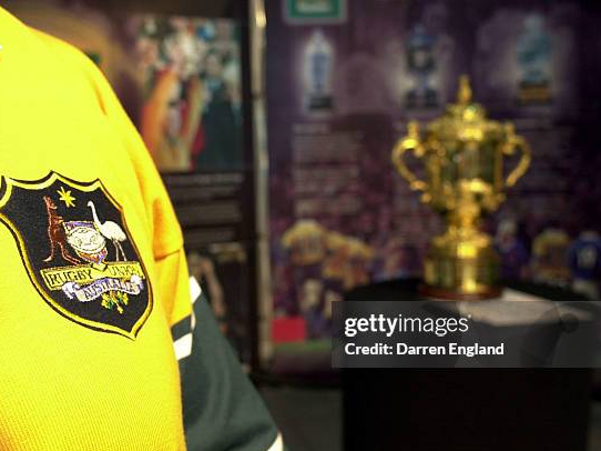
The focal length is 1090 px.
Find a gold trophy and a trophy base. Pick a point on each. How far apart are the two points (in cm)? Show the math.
Gold trophy: pixel (461, 193), depth ≈ 187.3 cm
Trophy base: pixel (458, 293), depth ≈ 183.2 cm
Offset across the image ≈ 17.0 cm
Depth offset = 187.3 − 183.2 = 4.1 cm
Total distance = √(offset across the image² + depth offset²) = √(17.0² + 4.1²) = 17.5 cm
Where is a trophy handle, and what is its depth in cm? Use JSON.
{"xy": [400, 152], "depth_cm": 207.8}
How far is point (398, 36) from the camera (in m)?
2.477
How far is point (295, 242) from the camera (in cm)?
255.8
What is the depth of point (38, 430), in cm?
96.0
